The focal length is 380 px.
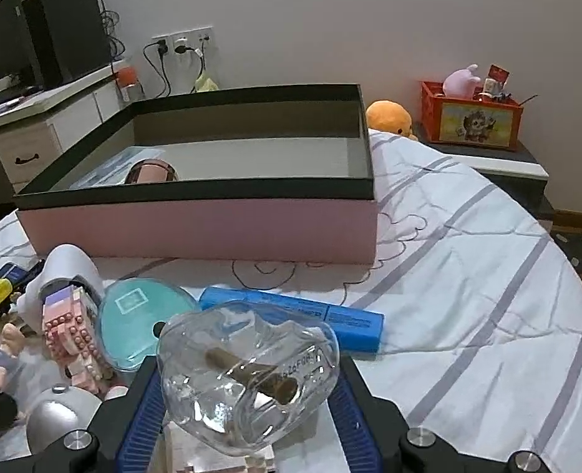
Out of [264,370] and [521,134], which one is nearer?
[264,370]

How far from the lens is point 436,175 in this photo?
32.9 centimetres

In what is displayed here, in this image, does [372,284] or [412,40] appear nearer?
[372,284]

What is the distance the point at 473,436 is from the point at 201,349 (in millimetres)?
125

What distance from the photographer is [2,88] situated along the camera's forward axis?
4.442ft

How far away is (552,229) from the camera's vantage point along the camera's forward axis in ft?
4.55

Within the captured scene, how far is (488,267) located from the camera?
0.23m

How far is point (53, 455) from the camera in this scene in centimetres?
5.9

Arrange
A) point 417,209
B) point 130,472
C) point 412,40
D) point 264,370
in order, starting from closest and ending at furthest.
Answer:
1. point 130,472
2. point 264,370
3. point 417,209
4. point 412,40

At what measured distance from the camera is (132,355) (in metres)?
0.16

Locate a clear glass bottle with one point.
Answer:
(246, 373)

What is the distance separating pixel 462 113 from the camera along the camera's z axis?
3.567 feet

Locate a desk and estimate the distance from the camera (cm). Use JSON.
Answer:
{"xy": [3, 130], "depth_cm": 95.5}

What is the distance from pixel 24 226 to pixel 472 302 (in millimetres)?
338

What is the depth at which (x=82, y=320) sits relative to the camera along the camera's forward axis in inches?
6.37

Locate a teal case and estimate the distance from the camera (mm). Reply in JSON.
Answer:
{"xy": [140, 317], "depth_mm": 179}

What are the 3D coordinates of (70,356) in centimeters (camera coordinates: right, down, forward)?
(-10.4, 5.6, 15.4)

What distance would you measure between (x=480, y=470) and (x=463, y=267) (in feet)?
0.59

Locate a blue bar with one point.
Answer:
(297, 317)

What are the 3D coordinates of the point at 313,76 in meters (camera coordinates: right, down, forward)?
(0.092, -0.577, 1.306)

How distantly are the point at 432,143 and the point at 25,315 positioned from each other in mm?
1198
